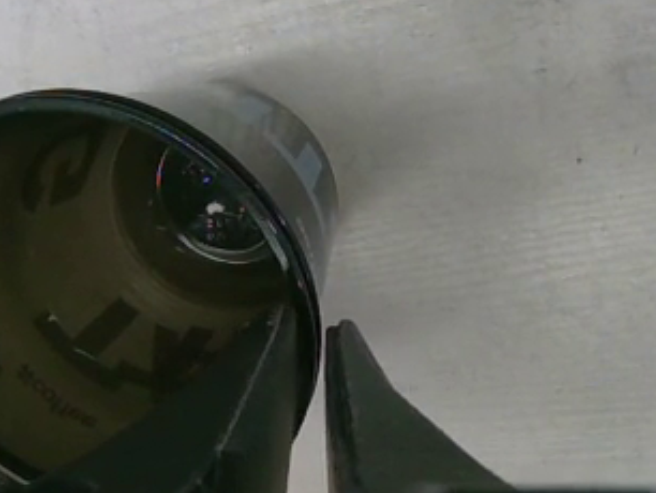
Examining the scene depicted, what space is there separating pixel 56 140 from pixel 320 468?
0.148 m

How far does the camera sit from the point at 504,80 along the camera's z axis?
0.224 m

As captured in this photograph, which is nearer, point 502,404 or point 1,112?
point 1,112

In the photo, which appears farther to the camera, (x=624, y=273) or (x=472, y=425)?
(x=472, y=425)

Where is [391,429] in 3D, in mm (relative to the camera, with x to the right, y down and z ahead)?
(7, 20, 92)

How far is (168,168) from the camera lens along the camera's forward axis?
221 mm

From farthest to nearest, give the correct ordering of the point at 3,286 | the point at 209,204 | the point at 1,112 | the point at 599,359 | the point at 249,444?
the point at 599,359 → the point at 209,204 → the point at 3,286 → the point at 1,112 → the point at 249,444

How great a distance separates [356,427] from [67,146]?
12.1 cm

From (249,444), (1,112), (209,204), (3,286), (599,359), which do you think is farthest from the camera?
(599,359)

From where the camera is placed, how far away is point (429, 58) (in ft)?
0.742

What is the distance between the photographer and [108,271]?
208 mm

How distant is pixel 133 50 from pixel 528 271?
0.129 metres

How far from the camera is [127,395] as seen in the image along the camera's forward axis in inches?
7.63

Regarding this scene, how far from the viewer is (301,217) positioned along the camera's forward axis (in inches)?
6.49

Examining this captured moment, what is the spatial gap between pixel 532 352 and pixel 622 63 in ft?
0.285

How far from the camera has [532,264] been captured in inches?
9.46

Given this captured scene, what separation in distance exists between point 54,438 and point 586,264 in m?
0.147

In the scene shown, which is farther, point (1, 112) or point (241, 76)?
point (241, 76)

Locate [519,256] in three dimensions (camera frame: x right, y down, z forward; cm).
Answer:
(5.5, 0.3, 24.0)

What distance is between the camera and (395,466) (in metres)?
0.082

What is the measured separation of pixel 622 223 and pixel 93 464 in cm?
18.3

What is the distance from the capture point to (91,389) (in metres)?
0.191

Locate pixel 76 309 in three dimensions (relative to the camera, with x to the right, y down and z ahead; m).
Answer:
(-0.059, 0.015, 0.198)
